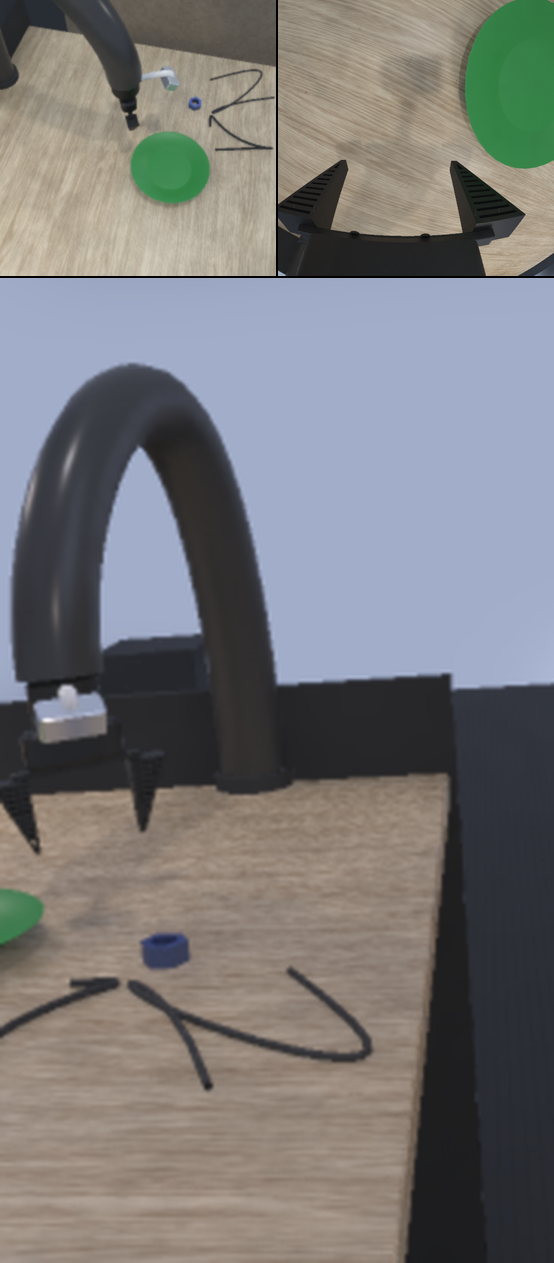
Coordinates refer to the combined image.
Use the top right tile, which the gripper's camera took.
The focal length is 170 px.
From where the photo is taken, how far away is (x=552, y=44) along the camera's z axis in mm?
126

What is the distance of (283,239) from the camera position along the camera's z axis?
28.5 centimetres

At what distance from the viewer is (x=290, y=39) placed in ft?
0.435

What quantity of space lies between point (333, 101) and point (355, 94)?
2.7 centimetres

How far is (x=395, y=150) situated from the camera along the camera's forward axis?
19.2 cm

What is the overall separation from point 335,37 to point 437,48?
10.1cm

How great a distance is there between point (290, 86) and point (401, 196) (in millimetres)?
200

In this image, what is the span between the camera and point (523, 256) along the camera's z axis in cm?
35.2

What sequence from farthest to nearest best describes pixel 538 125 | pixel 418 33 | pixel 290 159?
pixel 290 159, pixel 538 125, pixel 418 33

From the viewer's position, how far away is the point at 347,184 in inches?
8.57

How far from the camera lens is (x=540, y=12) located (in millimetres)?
103

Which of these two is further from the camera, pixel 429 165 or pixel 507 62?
pixel 429 165

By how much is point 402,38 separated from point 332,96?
0.305 feet

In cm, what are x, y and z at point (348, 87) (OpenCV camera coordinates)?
(-6.8, -5.1, 16.0)

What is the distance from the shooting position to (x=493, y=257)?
33.4 cm

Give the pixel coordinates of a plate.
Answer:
[530,83]

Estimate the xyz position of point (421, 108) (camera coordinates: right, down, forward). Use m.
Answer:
(0.005, -0.029, 0.170)
